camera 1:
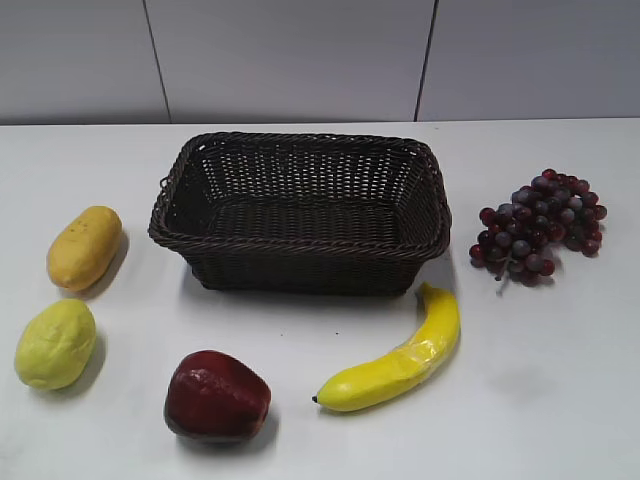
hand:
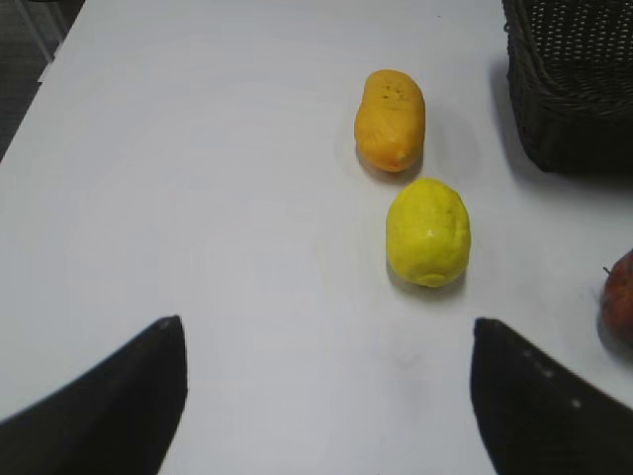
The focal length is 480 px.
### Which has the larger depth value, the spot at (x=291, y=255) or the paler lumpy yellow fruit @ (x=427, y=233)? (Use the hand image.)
From the camera's viewpoint, the farther of the spot at (x=291, y=255) and the paler lumpy yellow fruit @ (x=427, y=233) is the spot at (x=291, y=255).

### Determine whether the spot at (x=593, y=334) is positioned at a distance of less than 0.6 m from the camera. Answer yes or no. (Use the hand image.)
Yes.

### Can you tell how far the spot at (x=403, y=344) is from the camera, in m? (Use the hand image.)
Seen from the camera, the spot at (x=403, y=344) lies at a depth of 0.319 m.

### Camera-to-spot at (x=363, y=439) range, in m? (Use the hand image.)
The distance between the camera and the spot at (x=363, y=439) comes out to 0.284 m.

